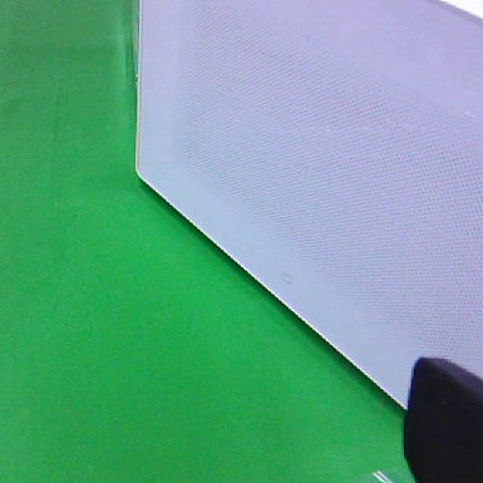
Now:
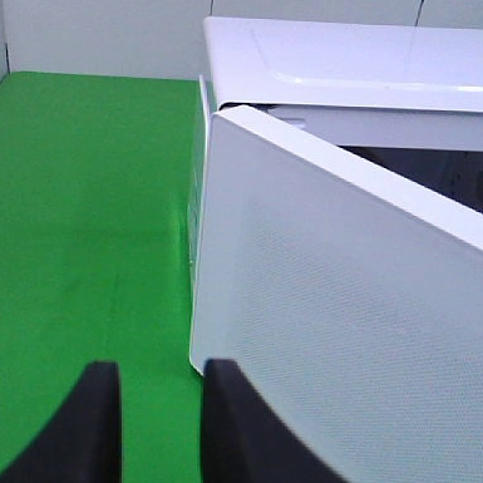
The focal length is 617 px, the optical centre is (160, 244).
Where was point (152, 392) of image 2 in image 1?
[101, 205]
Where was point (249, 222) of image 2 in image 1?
[190, 4]
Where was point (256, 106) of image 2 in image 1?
out of view
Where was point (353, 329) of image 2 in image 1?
[298, 111]
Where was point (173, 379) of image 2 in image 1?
[122, 192]
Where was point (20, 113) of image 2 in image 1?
out of view
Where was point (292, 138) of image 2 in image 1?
out of view
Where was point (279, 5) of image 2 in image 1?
out of view
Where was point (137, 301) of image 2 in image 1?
[81, 119]
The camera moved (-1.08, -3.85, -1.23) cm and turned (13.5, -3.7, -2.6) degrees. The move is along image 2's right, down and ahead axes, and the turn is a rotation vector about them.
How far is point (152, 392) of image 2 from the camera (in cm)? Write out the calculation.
In image 1: (101, 205)
Lens distortion: small
Without the rotation = (101, 205) rotated by (-13.5, 3.7, 2.6) degrees = (139, 350)
Parallax in y = 350 - 392 = -42 px
Pixels from centre = 350 - 244 = 106 px
Depth = (focal length · move down - pixels from centre · move ahead) / parallax = (617 · (-3.85) - 106 · (-1.23)) / (-42) = (-2375.45 - (-130.38)) / (-42) = -2245.07 / (-42) = 53.5 cm
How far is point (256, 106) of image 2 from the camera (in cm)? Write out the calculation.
In image 1: out of view, so can't triangulate
Estimated depth ≈ 41.8 cm
